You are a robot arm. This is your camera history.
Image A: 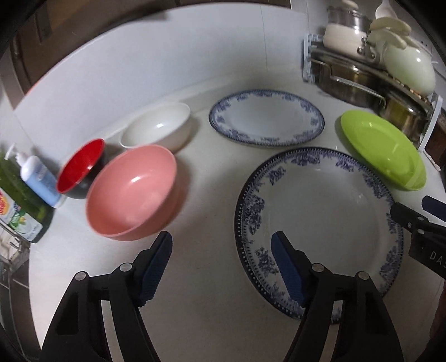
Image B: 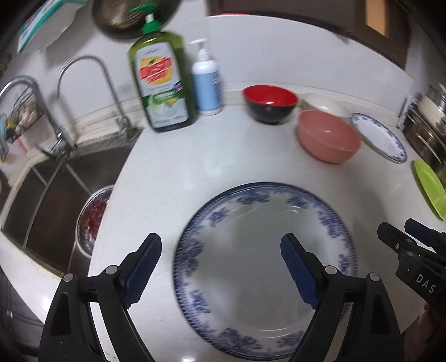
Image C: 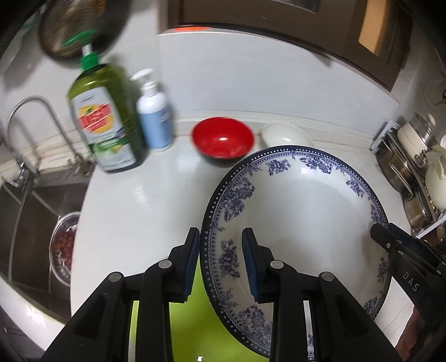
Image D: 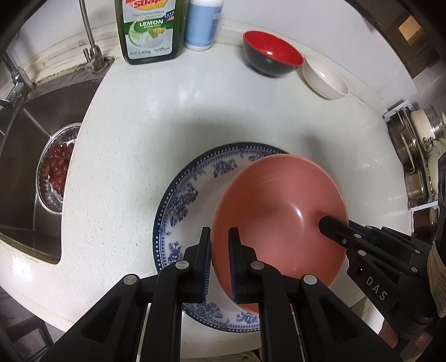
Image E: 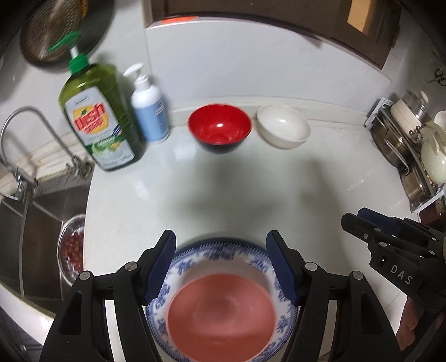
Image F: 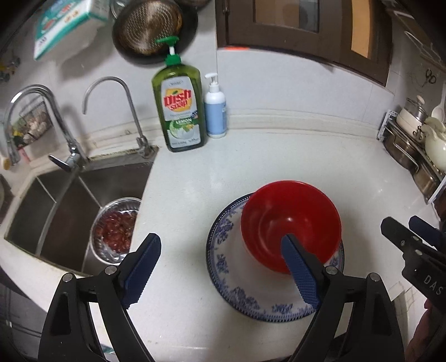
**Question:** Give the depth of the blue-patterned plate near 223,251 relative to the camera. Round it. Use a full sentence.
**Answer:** The blue-patterned plate near 223,251 is at a depth of 23 cm.

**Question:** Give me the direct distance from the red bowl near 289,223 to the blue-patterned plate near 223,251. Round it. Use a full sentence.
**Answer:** The blue-patterned plate near 223,251 lies at a distance from the red bowl near 289,223 of about 10 cm.

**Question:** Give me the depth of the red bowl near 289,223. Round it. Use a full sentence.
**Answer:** In this image, the depth of the red bowl near 289,223 is roughly 22 cm.

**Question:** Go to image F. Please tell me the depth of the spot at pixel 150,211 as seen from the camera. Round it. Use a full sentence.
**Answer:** The range from the camera to the spot at pixel 150,211 is 31 cm.

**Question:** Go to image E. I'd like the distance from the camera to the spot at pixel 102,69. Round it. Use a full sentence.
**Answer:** From the look of it, the spot at pixel 102,69 is 16 cm from the camera.

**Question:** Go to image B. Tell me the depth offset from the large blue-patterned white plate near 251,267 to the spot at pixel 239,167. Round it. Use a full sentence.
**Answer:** From the camera, the spot at pixel 239,167 is more distant than the large blue-patterned white plate near 251,267 by 10 cm.

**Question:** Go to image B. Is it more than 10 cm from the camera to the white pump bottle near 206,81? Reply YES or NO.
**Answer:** YES

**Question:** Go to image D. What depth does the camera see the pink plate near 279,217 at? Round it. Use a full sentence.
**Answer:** From the look of it, the pink plate near 279,217 is 16 cm from the camera.

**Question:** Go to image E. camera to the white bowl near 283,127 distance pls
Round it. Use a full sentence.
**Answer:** The camera sees the white bowl near 283,127 at a depth of 38 cm.

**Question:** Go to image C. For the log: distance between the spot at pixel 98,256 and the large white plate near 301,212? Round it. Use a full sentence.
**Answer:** In the real scene, the spot at pixel 98,256 and the large white plate near 301,212 are separated by 32 cm, point to point.

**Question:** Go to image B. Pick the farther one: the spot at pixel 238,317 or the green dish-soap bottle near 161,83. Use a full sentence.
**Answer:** In terms of distance to the camera, between the spot at pixel 238,317 and the green dish-soap bottle near 161,83 the larger belongs to the green dish-soap bottle near 161,83.

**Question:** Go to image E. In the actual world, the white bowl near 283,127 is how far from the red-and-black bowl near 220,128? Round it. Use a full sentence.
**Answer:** From the white bowl near 283,127 to the red-and-black bowl near 220,128 it is 16 cm.

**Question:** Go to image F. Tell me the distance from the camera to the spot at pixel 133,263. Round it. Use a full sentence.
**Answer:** The depth at the spot at pixel 133,263 is 7 cm.

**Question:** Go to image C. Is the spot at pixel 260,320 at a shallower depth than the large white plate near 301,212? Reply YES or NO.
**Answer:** YES

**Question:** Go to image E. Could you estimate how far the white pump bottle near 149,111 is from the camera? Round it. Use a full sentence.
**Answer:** The range from the camera to the white pump bottle near 149,111 is 27 cm.

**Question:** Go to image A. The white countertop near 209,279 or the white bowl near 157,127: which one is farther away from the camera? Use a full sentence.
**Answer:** Ranking the white countertop near 209,279 and the white bowl near 157,127 by depth, the farther comes out as the white bowl.

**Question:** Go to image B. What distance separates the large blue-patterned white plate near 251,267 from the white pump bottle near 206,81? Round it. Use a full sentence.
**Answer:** Between the large blue-patterned white plate near 251,267 and the white pump bottle near 206,81, the distance is 34 cm.

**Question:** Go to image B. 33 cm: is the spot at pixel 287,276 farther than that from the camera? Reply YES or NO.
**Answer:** NO

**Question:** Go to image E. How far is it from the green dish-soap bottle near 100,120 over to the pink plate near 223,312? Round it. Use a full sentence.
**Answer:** The straight-line distance between the green dish-soap bottle near 100,120 and the pink plate near 223,312 is 34 cm.

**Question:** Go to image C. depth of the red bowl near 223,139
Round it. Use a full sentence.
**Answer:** The camera sees the red bowl near 223,139 at a depth of 36 cm.

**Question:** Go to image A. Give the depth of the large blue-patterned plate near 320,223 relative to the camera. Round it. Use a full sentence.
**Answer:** The large blue-patterned plate near 320,223 has a depth from the camera of 16 cm.

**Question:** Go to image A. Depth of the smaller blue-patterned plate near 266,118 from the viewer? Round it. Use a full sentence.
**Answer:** The depth of the smaller blue-patterned plate near 266,118 is 29 cm.

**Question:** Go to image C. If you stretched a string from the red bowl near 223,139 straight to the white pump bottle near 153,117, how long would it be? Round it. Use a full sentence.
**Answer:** Taking depth into account, the red bowl near 223,139 and the white pump bottle near 153,117 are 15 cm apart.

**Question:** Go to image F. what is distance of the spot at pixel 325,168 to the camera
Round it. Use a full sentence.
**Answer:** From the lens, the spot at pixel 325,168 is about 38 cm away.

